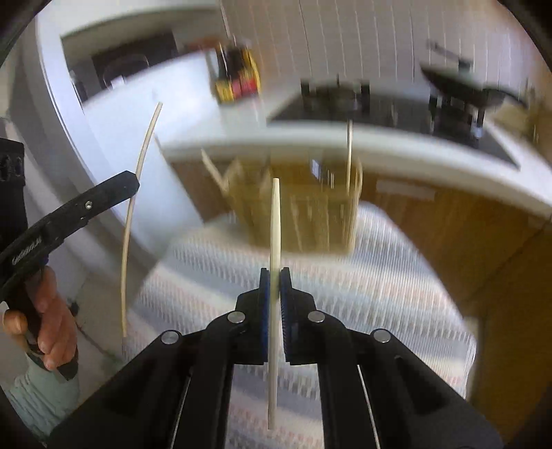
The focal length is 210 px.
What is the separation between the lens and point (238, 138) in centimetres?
46.7

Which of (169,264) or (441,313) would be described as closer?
(441,313)

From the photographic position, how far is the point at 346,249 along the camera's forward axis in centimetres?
30.6

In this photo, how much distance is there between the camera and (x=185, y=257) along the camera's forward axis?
40.5 centimetres

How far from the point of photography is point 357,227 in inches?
14.19

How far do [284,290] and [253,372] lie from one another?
0.731ft

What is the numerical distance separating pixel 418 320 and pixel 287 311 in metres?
0.267

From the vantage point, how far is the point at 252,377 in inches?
9.25

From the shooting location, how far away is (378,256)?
314 mm

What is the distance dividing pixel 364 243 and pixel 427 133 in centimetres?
31.2

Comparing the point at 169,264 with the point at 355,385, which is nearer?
the point at 355,385

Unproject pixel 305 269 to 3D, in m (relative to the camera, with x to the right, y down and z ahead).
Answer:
(0.050, 0.072, 0.333)

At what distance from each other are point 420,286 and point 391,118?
1.223 feet

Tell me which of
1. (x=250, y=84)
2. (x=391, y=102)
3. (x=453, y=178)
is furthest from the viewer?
(x=250, y=84)

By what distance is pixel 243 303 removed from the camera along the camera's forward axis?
0.296ft

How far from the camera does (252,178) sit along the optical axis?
0.305 metres

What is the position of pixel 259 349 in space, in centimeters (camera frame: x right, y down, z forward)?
(-0.5, 4.5, 6.8)

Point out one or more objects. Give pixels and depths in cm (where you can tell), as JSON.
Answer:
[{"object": "pale chopstick", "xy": [275, 221]}, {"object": "striped cloth", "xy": [345, 276], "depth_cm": 30.8}]
